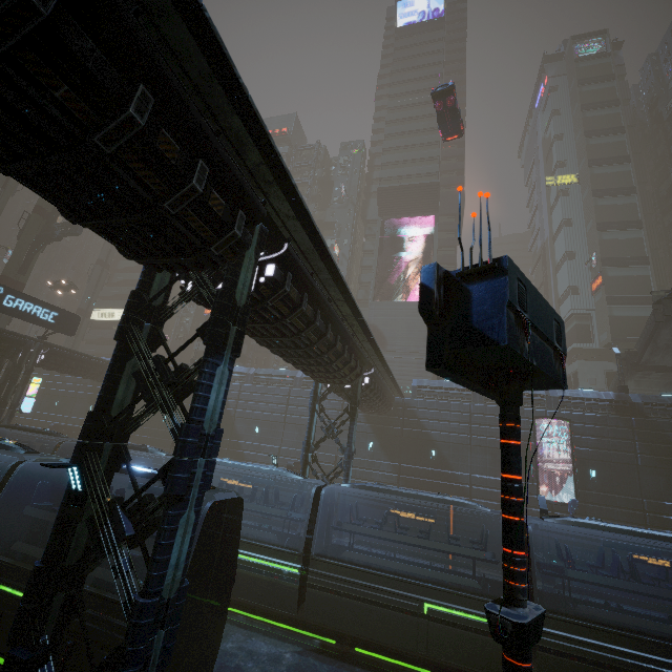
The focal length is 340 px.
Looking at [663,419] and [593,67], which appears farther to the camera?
[593,67]

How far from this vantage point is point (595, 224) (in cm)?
4950

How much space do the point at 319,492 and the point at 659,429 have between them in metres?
28.0

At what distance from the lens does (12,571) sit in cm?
1006

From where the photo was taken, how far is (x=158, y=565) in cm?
607

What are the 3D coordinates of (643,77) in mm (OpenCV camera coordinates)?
(61585, -51900, 67375)

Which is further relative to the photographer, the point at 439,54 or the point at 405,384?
the point at 439,54

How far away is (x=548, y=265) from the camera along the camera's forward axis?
60.5 m

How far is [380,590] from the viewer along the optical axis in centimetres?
1302

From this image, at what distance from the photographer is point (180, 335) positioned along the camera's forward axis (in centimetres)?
5688

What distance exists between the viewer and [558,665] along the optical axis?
1104cm

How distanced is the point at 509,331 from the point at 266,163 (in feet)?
19.3

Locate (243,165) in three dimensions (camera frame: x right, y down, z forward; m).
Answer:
(-2.01, -3.68, 7.25)

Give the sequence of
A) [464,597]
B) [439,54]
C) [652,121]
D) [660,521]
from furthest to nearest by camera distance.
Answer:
[652,121], [439,54], [660,521], [464,597]

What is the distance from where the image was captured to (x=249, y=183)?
7410 millimetres

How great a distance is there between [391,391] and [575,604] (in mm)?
18927

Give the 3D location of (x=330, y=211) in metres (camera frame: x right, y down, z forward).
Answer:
(-1.01, -21.80, 58.88)

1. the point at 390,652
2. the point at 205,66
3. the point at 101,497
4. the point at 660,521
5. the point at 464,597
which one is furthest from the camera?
the point at 660,521

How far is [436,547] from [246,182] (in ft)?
46.9

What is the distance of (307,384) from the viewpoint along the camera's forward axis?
36000 millimetres

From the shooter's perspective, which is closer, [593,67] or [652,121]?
[593,67]

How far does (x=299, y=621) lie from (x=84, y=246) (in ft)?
308

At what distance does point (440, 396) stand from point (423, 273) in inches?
1153
